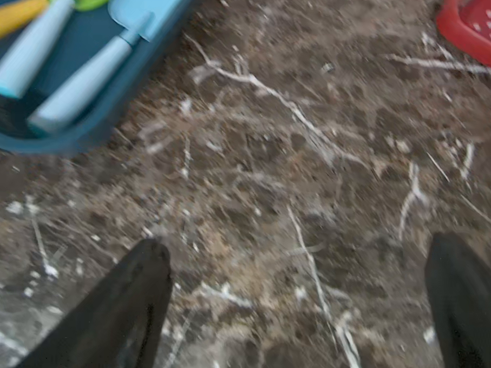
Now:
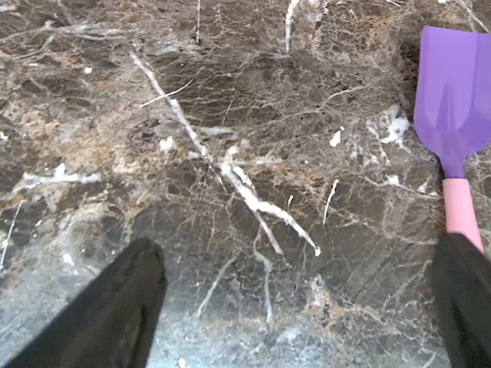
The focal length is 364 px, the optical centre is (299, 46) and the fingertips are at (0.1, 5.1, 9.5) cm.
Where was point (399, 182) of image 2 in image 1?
out of view
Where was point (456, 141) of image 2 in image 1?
out of view
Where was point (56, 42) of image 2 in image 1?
[241, 183]
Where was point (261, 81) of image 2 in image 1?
[376, 261]
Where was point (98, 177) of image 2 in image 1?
[249, 303]
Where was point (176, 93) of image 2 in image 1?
[313, 250]
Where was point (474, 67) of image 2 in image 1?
out of view
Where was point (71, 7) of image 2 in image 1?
[255, 158]
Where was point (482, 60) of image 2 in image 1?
out of view
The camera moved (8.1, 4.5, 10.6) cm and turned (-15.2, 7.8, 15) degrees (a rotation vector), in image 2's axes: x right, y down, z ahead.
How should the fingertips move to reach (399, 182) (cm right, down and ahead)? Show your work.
In image 1: out of view, so can't triangulate
Depth by eye ≈ 25.8 cm
Right of the camera ≈ 7.1 cm
Down from the camera ≈ 9.0 cm
From the fingertips = (right, down, depth) - fingertips = (7.1, 9.0, 25.8) - (0.1, 5.1, 9.5) = (7.0, 3.9, 16.3) cm
Between the fingers? no
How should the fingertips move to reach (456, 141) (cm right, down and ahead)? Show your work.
In image 1: out of view, so can't triangulate
Depth by eye ≈ 26.1 cm
Right of the camera ≈ 11.3 cm
Down from the camera ≈ 6.4 cm
From the fingertips = (right, down, depth) - fingertips = (11.3, 6.4, 26.1) - (0.1, 5.1, 9.5) = (11.2, 1.3, 16.6) cm
Between the fingers? no
